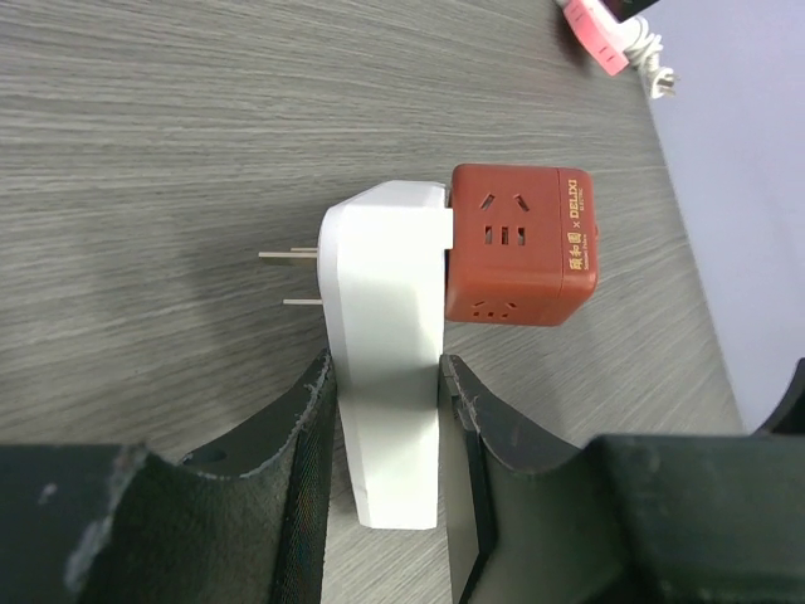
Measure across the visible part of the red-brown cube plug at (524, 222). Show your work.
Actual size ≈ 6.2 cm
Edges: (520, 323), (527, 166)
Size in pixels = sqrt((527 - 520)^2 + (323 - 166)^2) = 157 px
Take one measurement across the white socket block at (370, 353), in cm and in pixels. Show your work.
Actual size ≈ 3.0 cm
Edges: (331, 351), (440, 357)
Size in pixels = sqrt((440 - 331)^2 + (357 - 351)^2) = 109 px
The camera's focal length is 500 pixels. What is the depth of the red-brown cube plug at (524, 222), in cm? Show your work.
Depth = focal length * actual size / size in pixels = 500 * 6.2 / 157 = 19.7 cm
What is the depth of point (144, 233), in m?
0.17
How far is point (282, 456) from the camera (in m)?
0.07
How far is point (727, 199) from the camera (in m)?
0.56
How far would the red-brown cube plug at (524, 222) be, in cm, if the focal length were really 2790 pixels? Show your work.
Depth = focal length * actual size / size in pixels = 2790 * 6.2 / 157 = 110.2 cm
